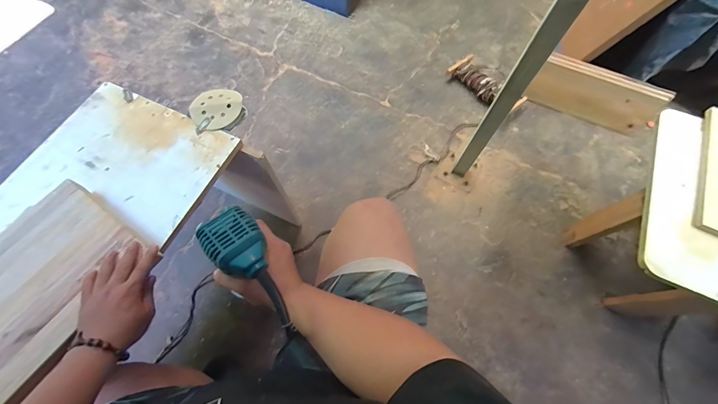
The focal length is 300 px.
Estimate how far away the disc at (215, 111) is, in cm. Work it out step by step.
Edges: (188, 109), (243, 109)
True size ≈ 12.7 cm
Size in pixels = 243 − 188 = 55 px
Depth = focal length × true size / size in pixels = 300 × 12.7 / 55 = 69.3 cm
